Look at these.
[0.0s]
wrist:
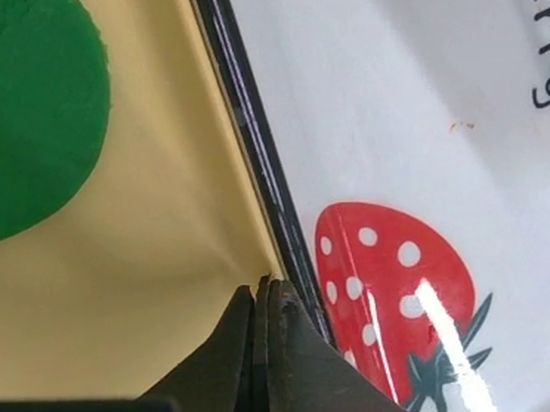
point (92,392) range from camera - 0.150 metres
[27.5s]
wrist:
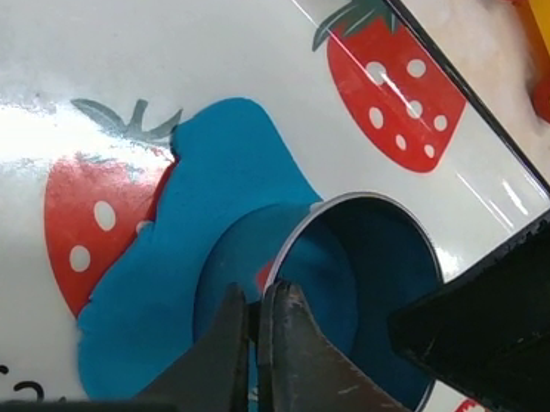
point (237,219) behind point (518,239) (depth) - 0.026 metres
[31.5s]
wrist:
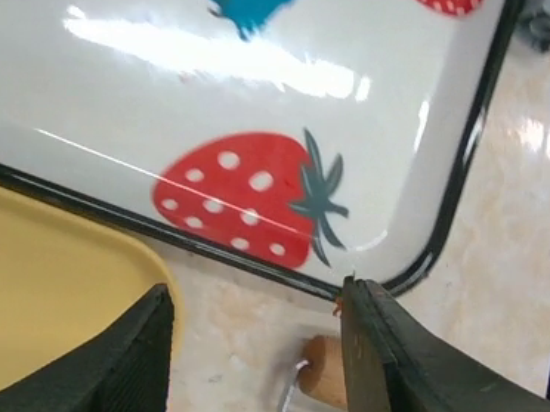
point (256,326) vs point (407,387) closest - point (407,387)
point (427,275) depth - 0.302 metres
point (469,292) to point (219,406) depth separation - 0.044 metres
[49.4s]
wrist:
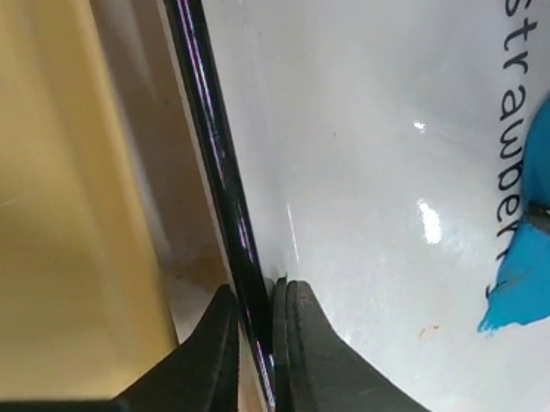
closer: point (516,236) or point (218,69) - point (218,69)
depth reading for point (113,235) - 0.127 metres
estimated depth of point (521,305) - 0.230 metres
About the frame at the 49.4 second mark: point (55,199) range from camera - 0.118 metres
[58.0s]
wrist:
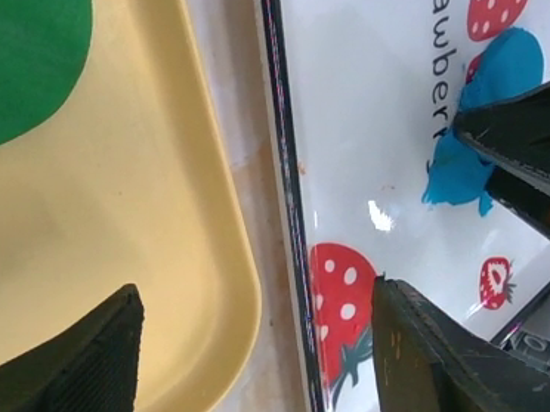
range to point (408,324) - 0.118 metres
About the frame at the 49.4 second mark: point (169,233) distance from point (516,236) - 0.126 metres
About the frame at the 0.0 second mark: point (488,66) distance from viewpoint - 0.179 metres
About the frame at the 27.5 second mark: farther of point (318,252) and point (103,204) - point (318,252)
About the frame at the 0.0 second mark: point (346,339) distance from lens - 0.176 metres
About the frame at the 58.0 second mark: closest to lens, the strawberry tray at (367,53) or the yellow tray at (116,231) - the yellow tray
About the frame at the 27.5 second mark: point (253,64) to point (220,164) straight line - 0.034 metres
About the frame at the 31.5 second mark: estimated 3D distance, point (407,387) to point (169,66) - 0.197 metres
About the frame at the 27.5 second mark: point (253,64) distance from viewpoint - 0.192 metres
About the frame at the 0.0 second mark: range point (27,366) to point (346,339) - 0.083 metres
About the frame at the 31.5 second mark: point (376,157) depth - 0.290 metres
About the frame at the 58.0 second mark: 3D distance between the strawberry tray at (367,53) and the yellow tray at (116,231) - 0.111 metres
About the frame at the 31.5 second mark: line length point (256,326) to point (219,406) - 0.037 metres
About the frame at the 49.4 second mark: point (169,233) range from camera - 0.135 metres
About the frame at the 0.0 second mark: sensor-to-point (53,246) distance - 0.138 metres
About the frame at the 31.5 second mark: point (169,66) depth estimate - 0.258 metres
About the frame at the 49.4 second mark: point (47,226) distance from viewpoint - 0.119 metres
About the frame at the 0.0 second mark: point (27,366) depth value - 0.142 metres
